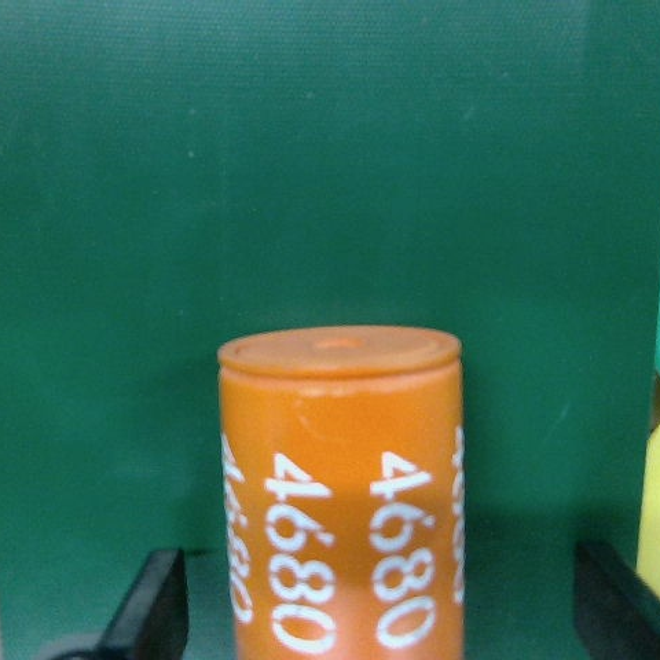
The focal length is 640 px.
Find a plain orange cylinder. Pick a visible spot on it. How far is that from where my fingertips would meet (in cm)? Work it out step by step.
Where the fingertips would meet: pixel (375, 560), depth: about 16.0 cm
Plain orange cylinder: pixel (343, 432), depth: about 11.3 cm
Ahead = object depth - fingertip depth = 11.3 - 16.0 = -4.7 cm
Right of the fingertips: about -0.9 cm
Down from the fingertips: about -4.0 cm
Straight-line distance = sqrt(ahead^2 + right^2 + down^2) = sqrt((-4.7)^2 + (-0.9)^2 + (-4.0)^2) = 6.2 cm
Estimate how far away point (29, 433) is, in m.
0.14
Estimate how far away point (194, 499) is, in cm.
14.6
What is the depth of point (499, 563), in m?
0.15
